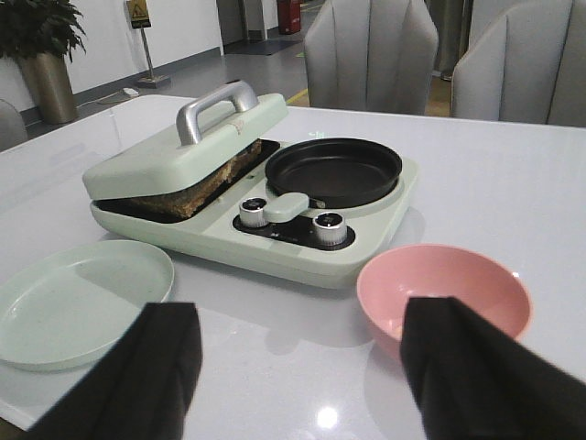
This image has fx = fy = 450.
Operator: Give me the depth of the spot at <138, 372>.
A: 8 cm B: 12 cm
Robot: A
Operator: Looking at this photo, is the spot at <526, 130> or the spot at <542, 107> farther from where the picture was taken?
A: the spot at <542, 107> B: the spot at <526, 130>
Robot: A
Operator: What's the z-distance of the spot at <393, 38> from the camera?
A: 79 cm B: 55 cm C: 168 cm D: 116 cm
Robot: C
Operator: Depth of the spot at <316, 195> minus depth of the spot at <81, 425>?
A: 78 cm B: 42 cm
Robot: B
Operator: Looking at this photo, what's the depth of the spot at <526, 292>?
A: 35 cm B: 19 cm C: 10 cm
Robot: A
